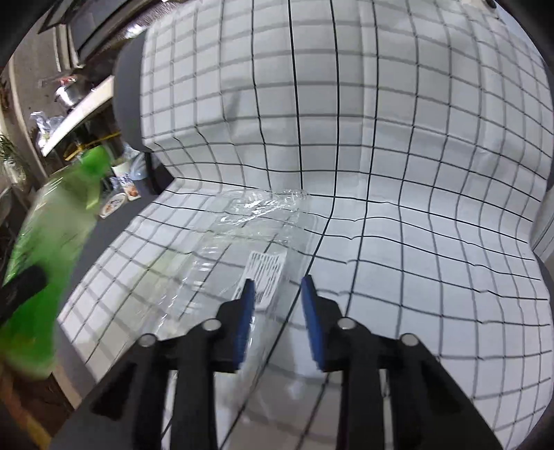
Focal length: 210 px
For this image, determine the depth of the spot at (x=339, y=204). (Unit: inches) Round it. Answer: 11 in
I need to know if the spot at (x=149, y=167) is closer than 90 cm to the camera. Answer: yes
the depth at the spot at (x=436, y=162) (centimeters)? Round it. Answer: 21 cm
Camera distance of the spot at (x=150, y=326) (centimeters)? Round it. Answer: 17 cm
